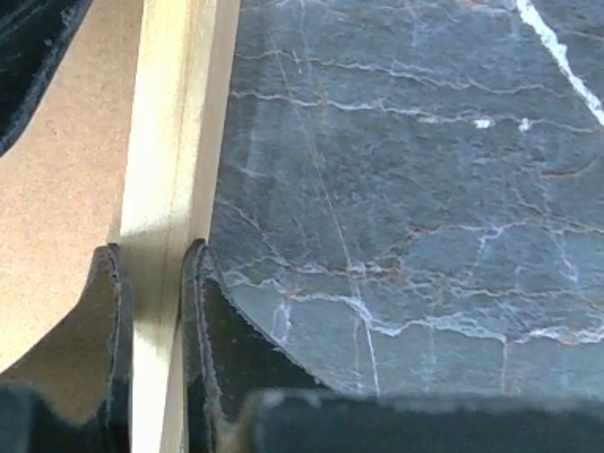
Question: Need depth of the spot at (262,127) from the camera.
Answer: 145 millimetres

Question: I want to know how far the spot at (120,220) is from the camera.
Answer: 149 millimetres

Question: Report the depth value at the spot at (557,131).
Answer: 134 millimetres

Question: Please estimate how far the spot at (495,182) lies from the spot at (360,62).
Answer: 35 millimetres

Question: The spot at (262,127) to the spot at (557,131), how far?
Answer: 55 millimetres

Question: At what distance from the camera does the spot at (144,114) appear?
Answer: 133 millimetres

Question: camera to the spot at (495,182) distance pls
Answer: 139 millimetres

